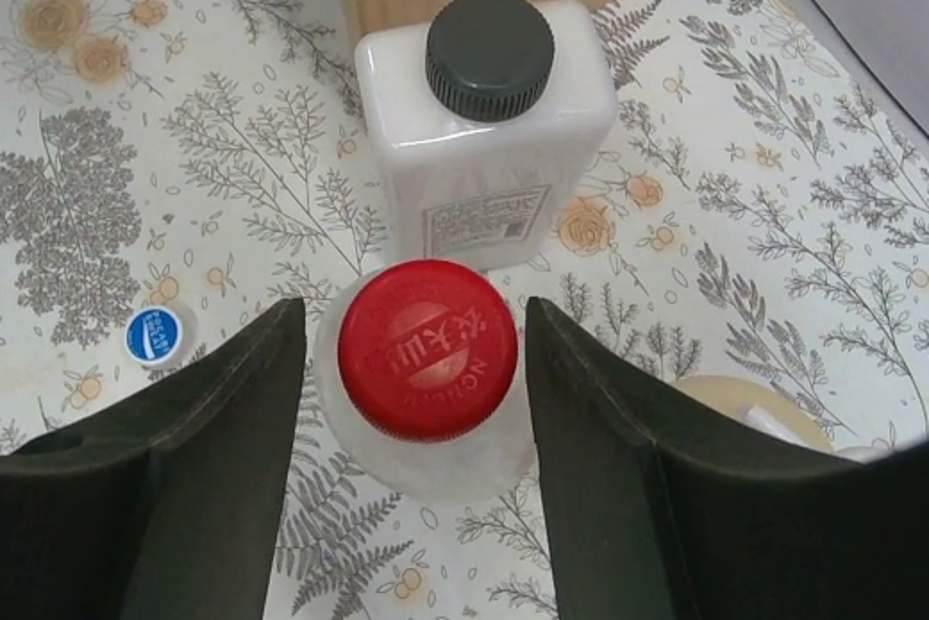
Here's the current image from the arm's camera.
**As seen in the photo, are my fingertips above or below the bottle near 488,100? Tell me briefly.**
In the photo, the fingertips are below the bottle near 488,100.

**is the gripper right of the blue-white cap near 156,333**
yes

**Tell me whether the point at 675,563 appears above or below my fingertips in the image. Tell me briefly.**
In the image, the point at 675,563 is below the fingertips.

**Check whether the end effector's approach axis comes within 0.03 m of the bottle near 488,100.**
yes

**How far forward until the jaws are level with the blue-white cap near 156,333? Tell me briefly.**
Looks like 0.093 m.

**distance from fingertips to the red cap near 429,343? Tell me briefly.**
My estimate: 0.032 m.

